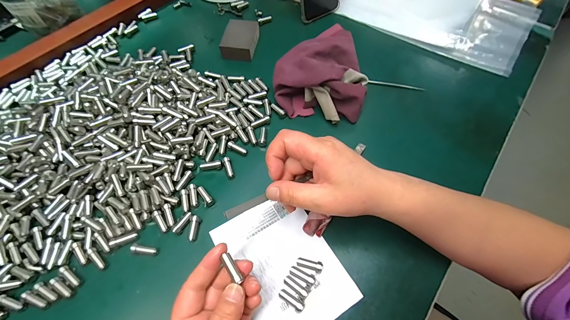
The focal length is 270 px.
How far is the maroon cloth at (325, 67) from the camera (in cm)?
39.3
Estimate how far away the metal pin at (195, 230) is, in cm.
29.7
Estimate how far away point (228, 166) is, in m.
0.330
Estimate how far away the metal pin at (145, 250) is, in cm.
28.8
